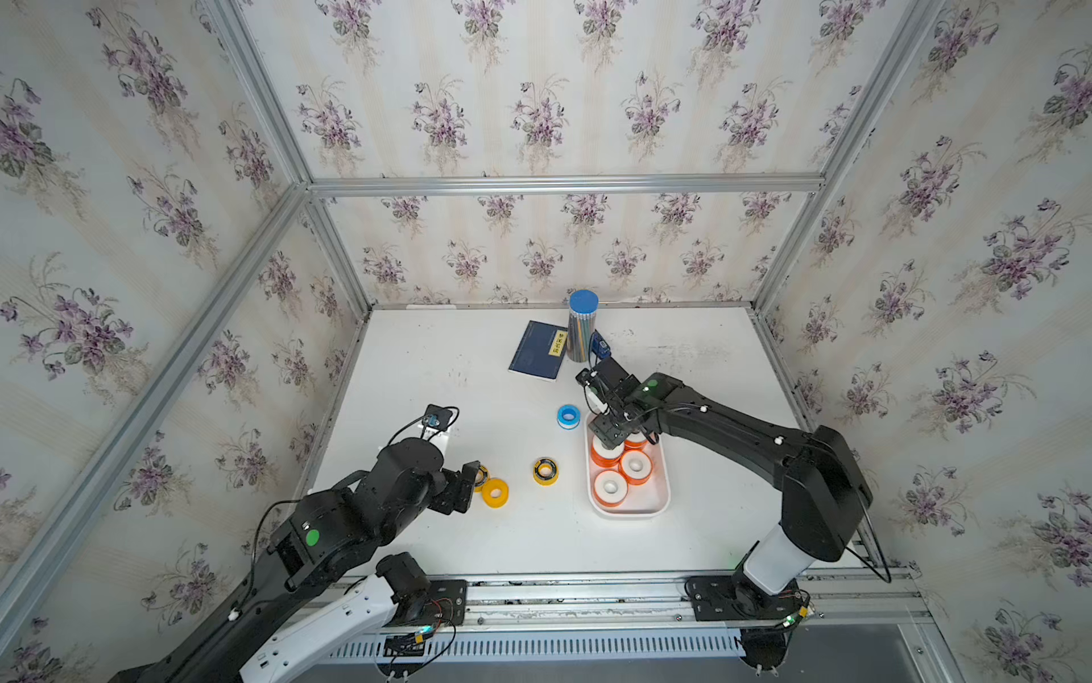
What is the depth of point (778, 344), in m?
1.203
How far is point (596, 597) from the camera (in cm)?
76.7
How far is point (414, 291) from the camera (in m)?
1.231
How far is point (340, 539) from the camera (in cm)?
41.9
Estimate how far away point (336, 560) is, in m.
0.414
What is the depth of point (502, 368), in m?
1.088
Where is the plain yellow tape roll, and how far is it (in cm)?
(495, 492), 88.3 cm
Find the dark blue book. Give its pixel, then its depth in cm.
(540, 354), 110.7 cm
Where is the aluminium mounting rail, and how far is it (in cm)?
(838, 600), 78.4 cm
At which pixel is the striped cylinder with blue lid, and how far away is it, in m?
(583, 303), 0.973 m
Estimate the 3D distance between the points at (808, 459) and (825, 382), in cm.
64.9
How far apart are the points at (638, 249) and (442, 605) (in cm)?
94.1
